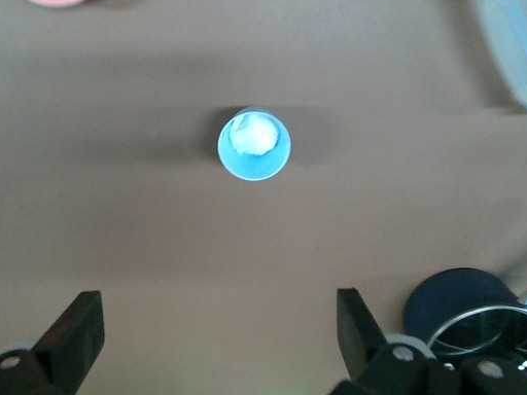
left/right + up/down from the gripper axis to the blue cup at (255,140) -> 2.4 centimetres to the right, 3.4 centimetres up
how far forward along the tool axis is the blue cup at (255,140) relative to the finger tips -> 31.6 centimetres
